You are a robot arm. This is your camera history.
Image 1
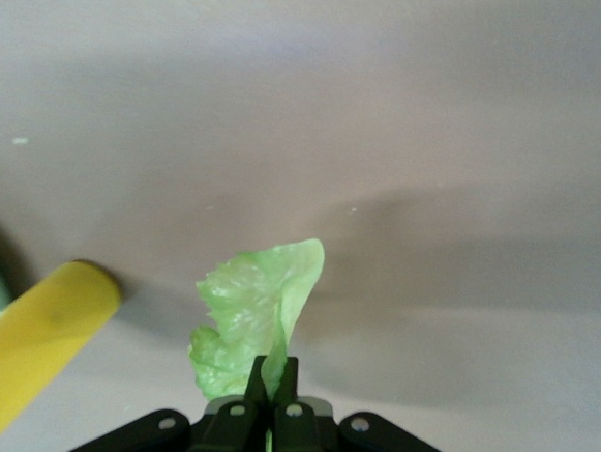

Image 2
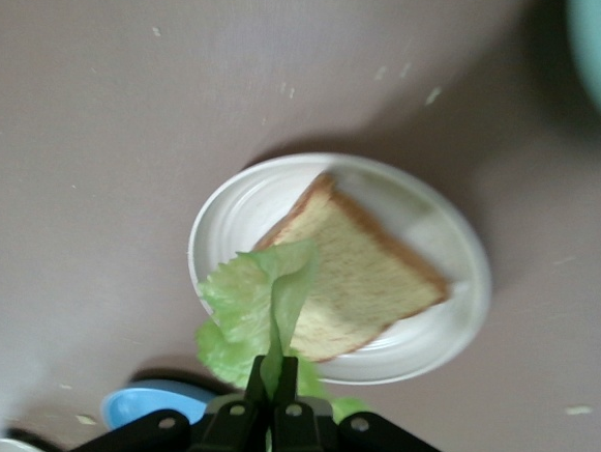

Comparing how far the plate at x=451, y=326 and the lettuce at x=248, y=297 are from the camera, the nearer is the lettuce.
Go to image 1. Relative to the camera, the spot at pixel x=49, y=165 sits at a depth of 9.0 inches.
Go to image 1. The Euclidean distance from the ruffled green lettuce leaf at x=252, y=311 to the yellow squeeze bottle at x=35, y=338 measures 5.1 inches.
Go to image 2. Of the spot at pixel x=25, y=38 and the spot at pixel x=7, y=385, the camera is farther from the spot at pixel x=7, y=385.
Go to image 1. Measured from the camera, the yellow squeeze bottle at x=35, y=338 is 8.4 inches away.
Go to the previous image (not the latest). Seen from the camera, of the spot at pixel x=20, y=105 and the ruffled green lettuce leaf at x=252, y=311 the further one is the spot at pixel x=20, y=105.
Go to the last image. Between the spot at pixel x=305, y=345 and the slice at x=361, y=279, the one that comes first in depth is the slice at x=361, y=279.
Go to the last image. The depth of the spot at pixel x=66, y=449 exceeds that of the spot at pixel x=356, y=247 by 15.4 inches.
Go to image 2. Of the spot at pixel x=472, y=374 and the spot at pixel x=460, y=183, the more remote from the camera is the spot at pixel x=472, y=374.
